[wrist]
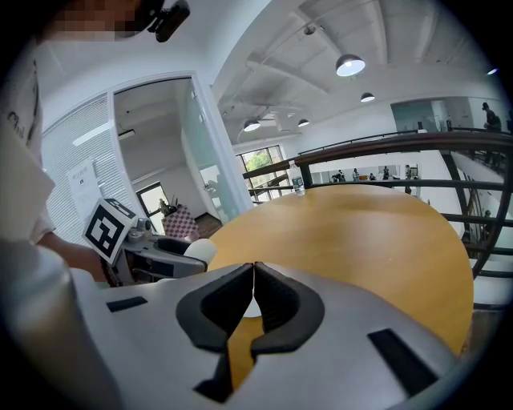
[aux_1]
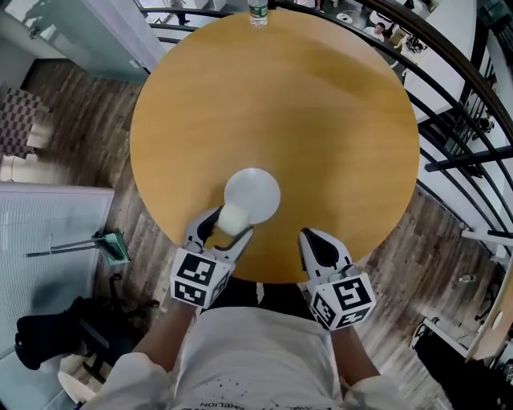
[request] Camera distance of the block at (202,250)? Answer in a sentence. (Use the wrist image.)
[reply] The camera is 177 mm from the block at (202,250).
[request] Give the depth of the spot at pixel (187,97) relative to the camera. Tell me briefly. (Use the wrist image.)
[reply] 1237 mm.
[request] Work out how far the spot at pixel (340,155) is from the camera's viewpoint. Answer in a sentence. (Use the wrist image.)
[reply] The camera is 590 mm from the spot at pixel (340,155).
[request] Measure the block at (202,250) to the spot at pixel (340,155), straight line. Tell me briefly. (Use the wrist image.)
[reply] 787 mm
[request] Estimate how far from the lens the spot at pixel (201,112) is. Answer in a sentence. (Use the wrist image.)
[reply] Its depth is about 1130 mm.
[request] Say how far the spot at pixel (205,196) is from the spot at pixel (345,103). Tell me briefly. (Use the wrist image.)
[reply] Close to 7040 mm.
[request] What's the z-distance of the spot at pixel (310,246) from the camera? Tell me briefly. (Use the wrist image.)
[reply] About 330 mm.
